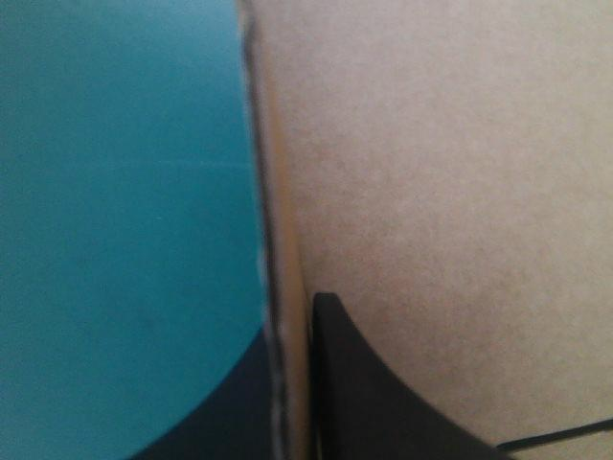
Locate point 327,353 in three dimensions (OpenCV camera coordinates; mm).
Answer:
(5, 27, 89)

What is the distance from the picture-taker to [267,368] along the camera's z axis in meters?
0.083

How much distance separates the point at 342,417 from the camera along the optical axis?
68 millimetres

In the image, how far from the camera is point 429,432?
0.063m

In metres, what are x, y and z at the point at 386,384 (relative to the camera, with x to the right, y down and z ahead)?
(0.014, 0.029, 0.077)

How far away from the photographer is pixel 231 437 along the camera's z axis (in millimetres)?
63

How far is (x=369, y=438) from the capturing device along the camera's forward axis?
6.2cm

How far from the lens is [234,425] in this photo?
0.216 ft

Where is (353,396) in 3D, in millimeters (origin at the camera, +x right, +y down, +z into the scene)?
(8, 29, 74)

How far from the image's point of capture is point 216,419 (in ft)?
0.223

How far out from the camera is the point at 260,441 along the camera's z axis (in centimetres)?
6.1

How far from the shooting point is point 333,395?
75 millimetres
